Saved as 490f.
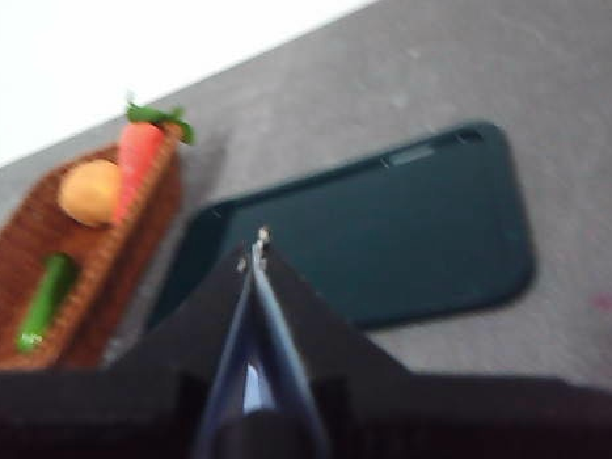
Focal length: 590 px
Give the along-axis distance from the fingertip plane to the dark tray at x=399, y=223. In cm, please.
22.9
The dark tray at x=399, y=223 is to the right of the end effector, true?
Yes
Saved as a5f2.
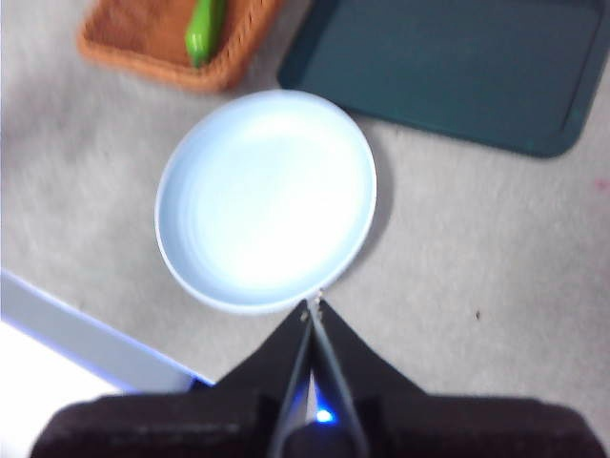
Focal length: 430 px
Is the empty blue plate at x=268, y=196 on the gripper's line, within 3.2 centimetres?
No
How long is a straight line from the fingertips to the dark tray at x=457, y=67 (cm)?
31.8
